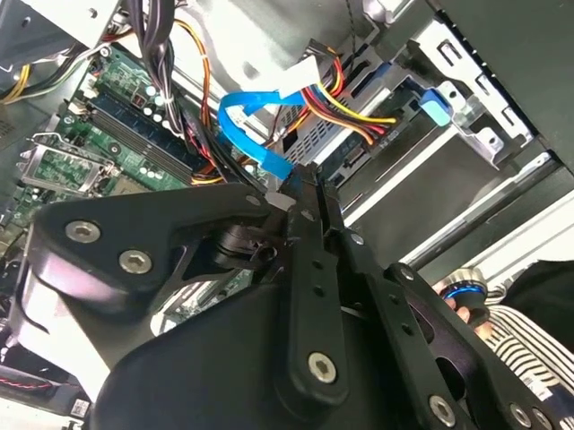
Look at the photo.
### Checking: how far is the surface at (x=567, y=167) from my camera right now? [centimeters] Reply in plain English.
From the lens, the surface at (x=567, y=167) is about 17.4 cm away.

### Work out how far the surface at (x=47, y=246) is from the camera's viewpoint. [centimeters] Reply in plain English.
The depth of the surface at (x=47, y=246) is 6.4 cm.

### Need depth of the surface at (x=320, y=47) from the camera. [centimeters] Reply in plain English.
The camera depth at the surface at (x=320, y=47) is 17.3 cm.

